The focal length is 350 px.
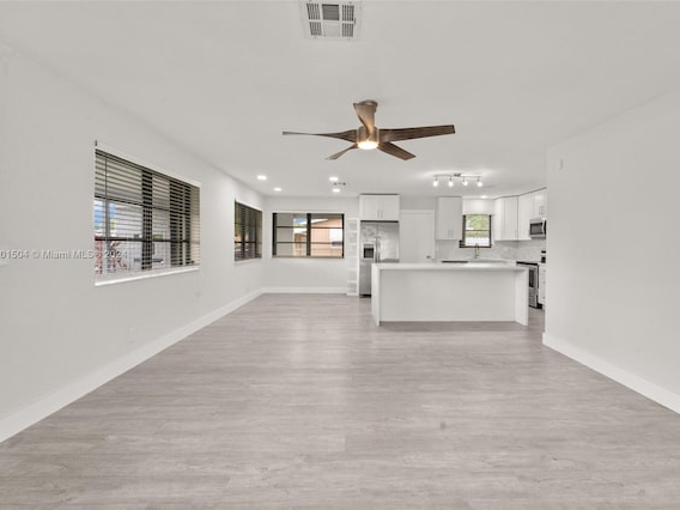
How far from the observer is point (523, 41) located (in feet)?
6.60

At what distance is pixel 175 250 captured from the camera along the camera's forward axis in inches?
174

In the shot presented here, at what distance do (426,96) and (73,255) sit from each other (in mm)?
2996

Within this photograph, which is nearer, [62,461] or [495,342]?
[62,461]

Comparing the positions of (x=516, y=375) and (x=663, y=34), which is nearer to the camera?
(x=663, y=34)

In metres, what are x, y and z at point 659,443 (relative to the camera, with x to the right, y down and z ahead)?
(1.92, 1.14, 2.04)

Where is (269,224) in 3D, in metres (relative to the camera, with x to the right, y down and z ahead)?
(-1.73, -0.77, 8.98)

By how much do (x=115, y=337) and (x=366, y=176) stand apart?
4.28 m

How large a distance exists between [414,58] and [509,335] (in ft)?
12.3

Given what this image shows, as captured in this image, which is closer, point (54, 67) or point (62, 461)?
point (62, 461)

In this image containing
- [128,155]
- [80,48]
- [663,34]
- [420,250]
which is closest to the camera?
[663,34]

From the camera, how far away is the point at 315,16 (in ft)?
6.00

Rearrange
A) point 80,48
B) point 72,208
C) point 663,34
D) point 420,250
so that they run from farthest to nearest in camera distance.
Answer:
point 420,250 → point 72,208 → point 80,48 → point 663,34

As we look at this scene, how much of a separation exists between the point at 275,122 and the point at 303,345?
2.48 metres

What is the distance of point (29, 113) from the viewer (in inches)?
96.0

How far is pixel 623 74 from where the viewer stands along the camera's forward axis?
7.71ft

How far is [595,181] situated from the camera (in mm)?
3341

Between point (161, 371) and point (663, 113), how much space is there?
15.6 ft

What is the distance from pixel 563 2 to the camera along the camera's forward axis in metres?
1.69

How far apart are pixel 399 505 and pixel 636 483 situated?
48.0 inches

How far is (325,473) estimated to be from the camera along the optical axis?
1.85 meters

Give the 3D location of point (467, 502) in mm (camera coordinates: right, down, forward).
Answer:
(593, 1144, 1616)

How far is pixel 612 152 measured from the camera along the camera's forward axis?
10.3 ft
